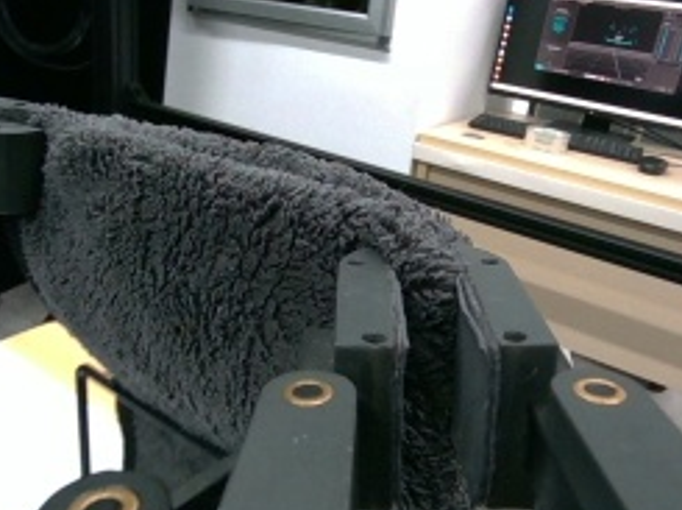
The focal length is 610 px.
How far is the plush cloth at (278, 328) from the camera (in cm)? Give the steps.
Physical size: about 7.4 cm
Edge pixels: (197, 437), (384, 187)
Size in pixels = sqrt((384 - 197)^2 + (437 - 187)^2) = 312 px
Depth = focal length * physical size / size in pixels = 610 * 7.4 / 312 = 14.5 cm
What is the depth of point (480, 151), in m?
1.371
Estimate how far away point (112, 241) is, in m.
0.148
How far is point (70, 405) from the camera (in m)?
0.589
